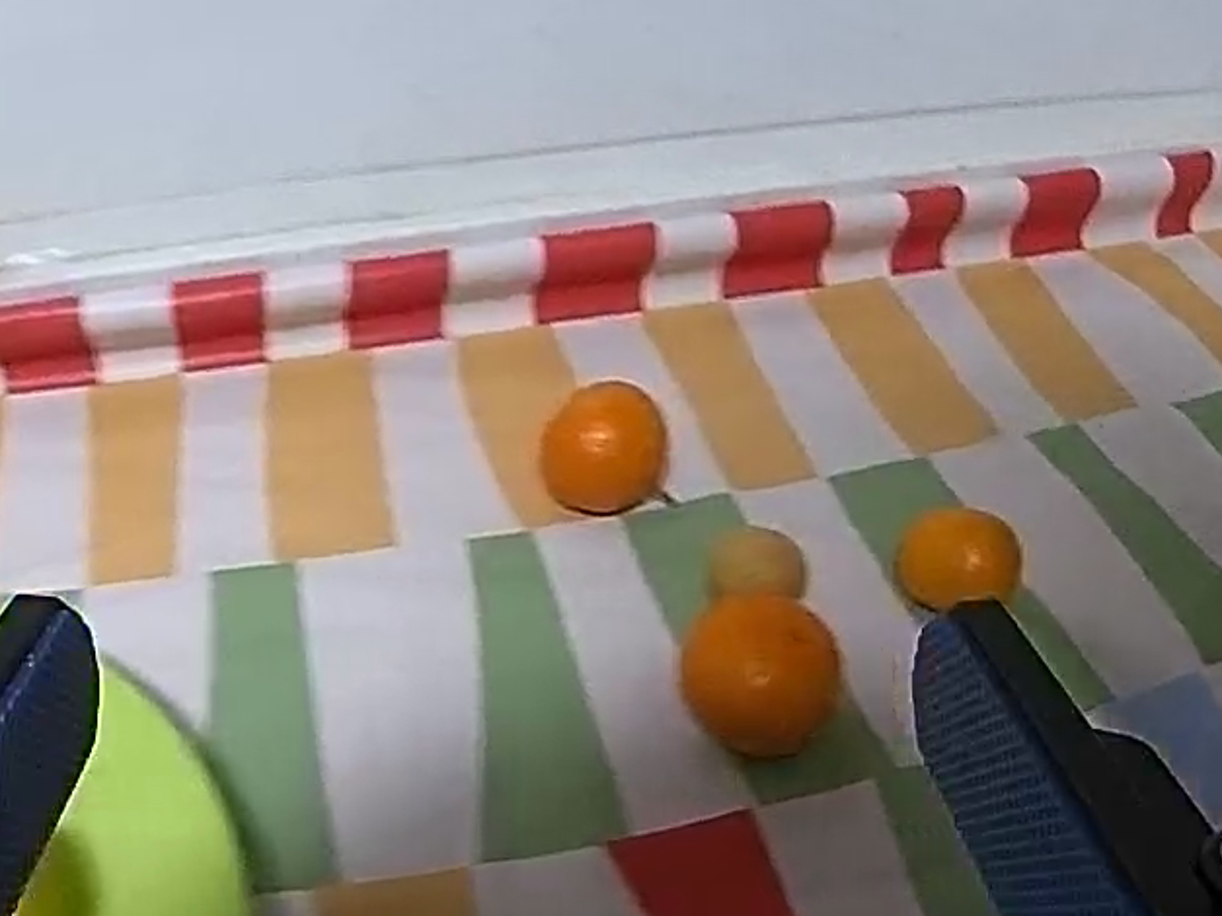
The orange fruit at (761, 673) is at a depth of 27.0 centimeters.
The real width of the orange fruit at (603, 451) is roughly 3.7 centimeters.
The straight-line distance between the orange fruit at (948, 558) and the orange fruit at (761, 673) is 7.6 centimeters.
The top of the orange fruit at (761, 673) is 3.4 centimeters above the counter.
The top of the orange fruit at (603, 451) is 3.6 centimeters above the counter.
